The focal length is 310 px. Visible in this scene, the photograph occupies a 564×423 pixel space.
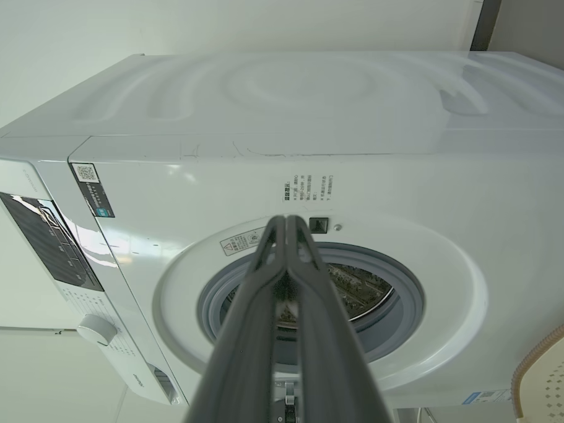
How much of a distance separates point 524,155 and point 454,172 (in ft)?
0.23

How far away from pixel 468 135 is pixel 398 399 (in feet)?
1.81

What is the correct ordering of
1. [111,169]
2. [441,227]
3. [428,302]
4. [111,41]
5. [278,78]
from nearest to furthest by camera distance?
[111,169], [441,227], [428,302], [278,78], [111,41]

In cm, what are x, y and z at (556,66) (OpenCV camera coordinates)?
(53.3, -28.1, 56.3)

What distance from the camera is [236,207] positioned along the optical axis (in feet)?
1.04

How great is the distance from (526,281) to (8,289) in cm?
163.3

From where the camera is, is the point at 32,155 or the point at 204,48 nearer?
the point at 32,155

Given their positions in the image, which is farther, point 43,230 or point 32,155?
point 43,230

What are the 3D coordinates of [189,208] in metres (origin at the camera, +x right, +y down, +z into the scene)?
(-0.097, -0.004, 0.319)

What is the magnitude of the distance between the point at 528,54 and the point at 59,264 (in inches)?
37.10

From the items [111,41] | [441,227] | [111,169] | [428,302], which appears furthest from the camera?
[111,41]

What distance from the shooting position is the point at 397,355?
55.2 centimetres

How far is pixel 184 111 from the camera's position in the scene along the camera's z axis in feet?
1.26

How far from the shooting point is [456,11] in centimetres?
72.5

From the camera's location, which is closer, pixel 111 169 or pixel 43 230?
pixel 111 169

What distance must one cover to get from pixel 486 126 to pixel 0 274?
1.57 meters

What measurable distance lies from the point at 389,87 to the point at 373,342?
44.3 cm

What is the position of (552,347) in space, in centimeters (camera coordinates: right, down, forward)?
(39.8, 20.1, 43.2)

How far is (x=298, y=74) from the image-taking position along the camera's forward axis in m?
0.54

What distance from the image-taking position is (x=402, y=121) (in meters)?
0.35

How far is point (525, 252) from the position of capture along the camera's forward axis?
0.37 metres

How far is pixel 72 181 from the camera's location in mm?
299

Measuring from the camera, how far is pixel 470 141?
31.1 centimetres
